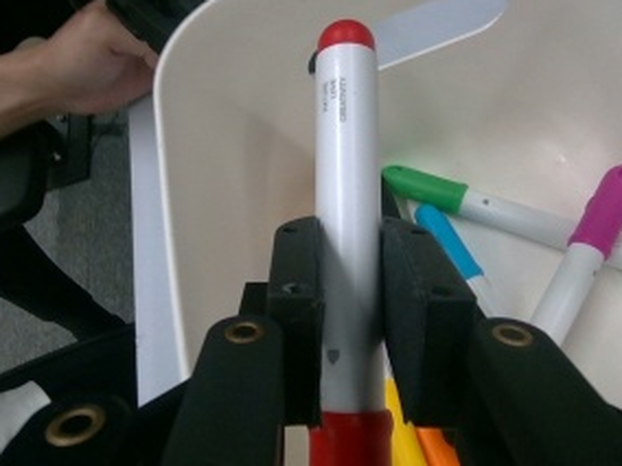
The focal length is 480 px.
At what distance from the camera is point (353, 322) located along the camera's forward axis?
8.8 cm

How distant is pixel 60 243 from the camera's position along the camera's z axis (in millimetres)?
1172

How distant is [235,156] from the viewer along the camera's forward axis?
0.190 meters

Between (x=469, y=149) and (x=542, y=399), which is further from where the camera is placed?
(x=469, y=149)

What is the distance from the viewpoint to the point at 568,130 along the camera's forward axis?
0.801 feet

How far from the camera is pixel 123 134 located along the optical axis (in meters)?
1.272

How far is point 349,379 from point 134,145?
0.296 meters

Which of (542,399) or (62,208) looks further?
(62,208)

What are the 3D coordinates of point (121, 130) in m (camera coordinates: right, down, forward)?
(-0.516, -0.281, 1.278)

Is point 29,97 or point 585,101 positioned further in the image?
point 29,97

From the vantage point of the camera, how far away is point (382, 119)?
0.231 m

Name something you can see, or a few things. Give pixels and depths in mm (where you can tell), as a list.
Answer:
- white marker [347, 193]: 94 mm
- magenta-capped marker [588, 246]: 209 mm
- green-capped marker [485, 208]: 239 mm
- blue-capped marker [452, 246]

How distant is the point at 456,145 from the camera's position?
0.844 feet

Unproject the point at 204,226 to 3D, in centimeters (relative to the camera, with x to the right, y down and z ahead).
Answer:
(-3.2, -0.2, 14.4)

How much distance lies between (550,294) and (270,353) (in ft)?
0.606

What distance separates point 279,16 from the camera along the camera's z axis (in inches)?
6.59

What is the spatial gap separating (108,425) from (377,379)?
4.9 cm

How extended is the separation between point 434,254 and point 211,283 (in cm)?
7.4
